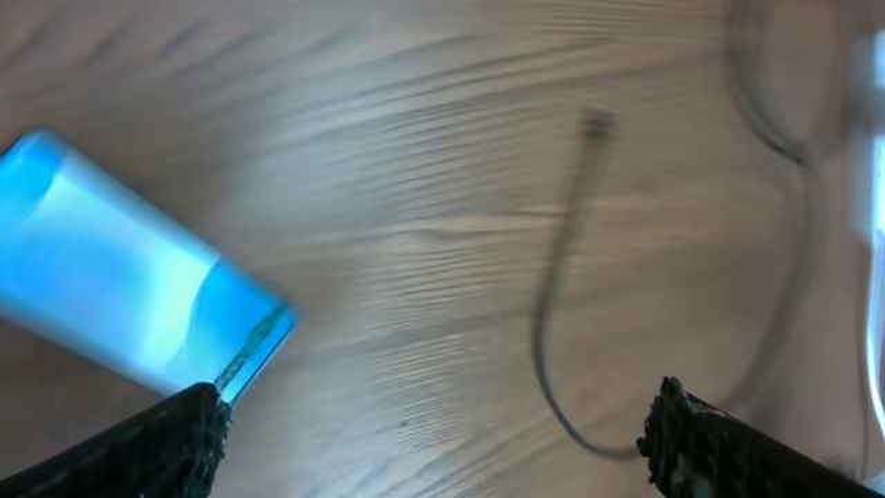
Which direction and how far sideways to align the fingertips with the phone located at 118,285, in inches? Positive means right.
-6.5
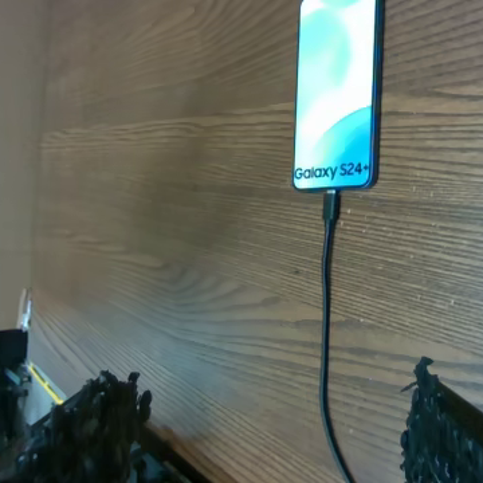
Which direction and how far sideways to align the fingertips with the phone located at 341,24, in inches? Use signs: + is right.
1.8
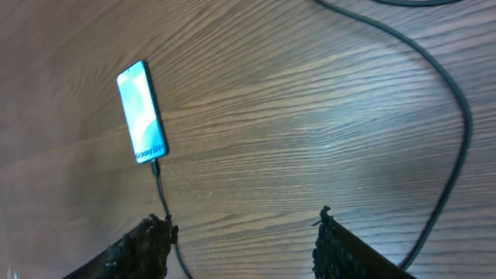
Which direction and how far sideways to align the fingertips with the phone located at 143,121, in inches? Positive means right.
-6.6
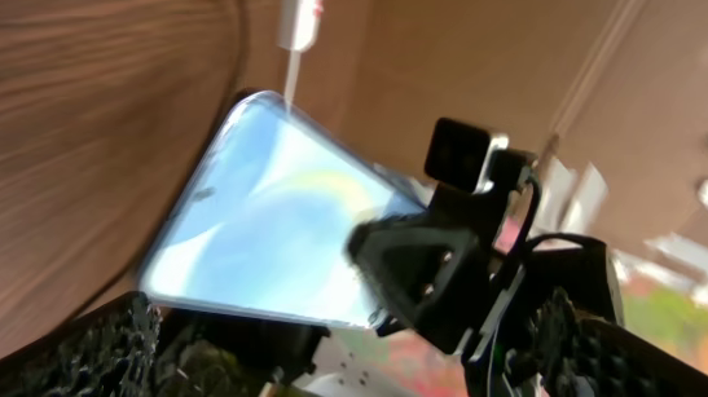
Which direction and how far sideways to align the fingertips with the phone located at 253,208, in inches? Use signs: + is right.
-1.3
